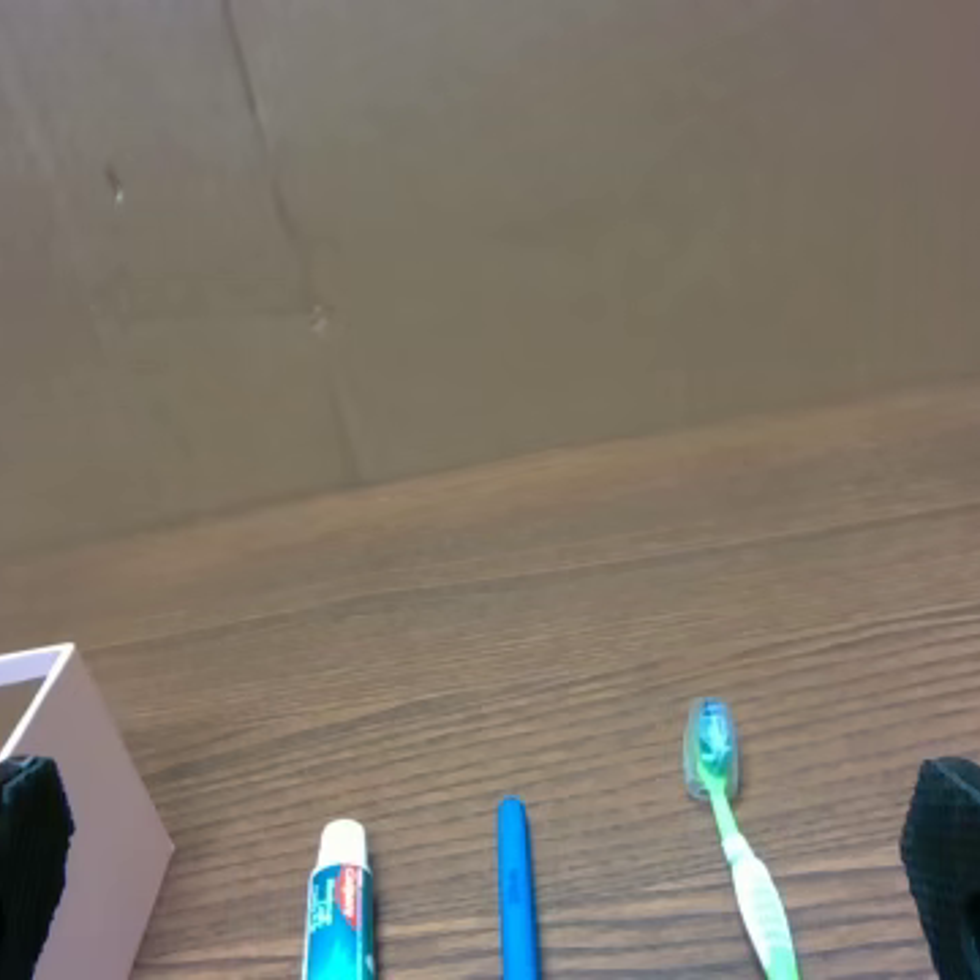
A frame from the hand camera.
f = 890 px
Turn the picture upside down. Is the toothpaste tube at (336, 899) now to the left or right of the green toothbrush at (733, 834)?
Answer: right
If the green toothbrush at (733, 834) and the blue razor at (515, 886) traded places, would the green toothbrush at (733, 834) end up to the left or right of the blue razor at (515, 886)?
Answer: left
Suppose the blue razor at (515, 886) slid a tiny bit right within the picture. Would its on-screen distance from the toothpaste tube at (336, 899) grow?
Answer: yes
